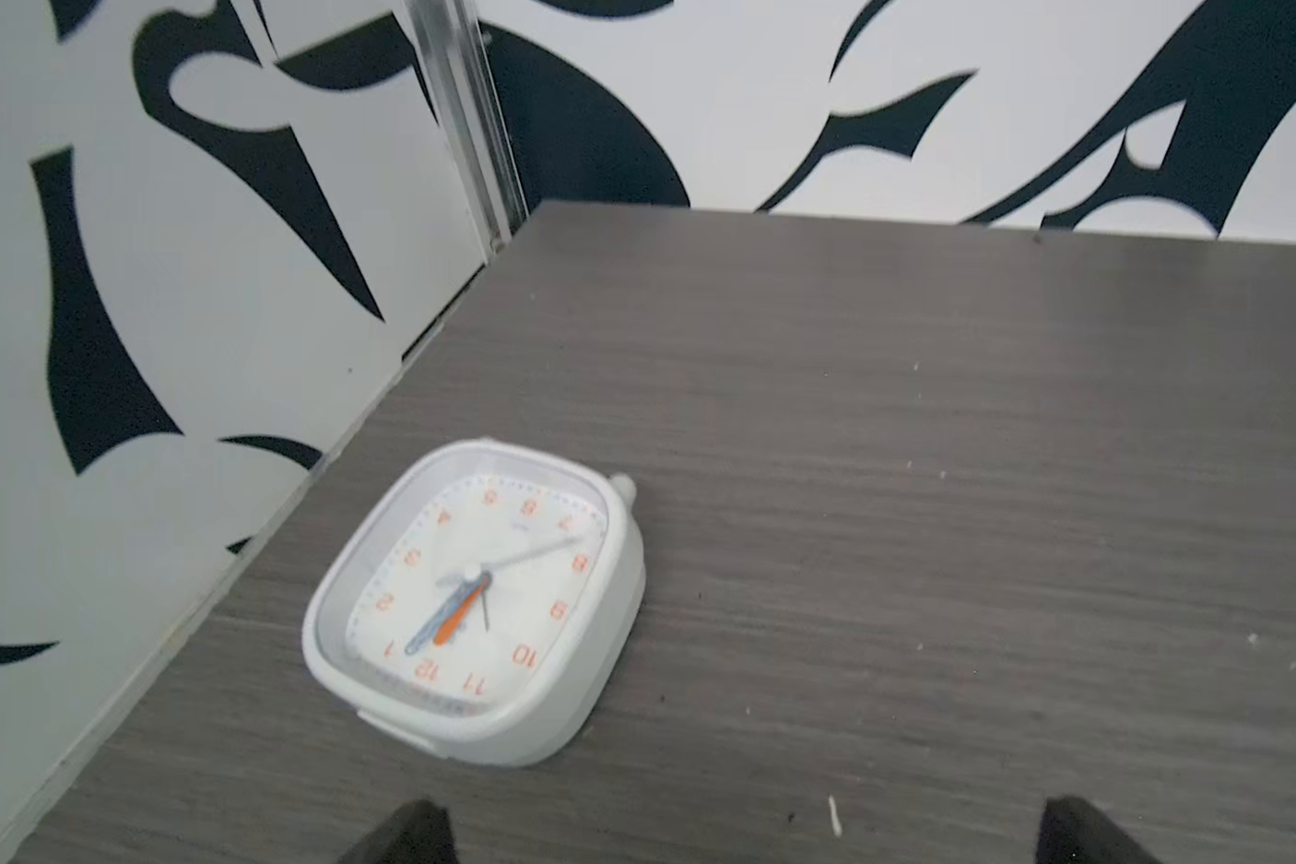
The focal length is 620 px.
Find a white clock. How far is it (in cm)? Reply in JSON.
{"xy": [478, 596], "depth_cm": 19.8}
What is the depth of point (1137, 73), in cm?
38.6
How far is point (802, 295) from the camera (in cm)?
37.9
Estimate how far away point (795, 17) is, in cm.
39.7
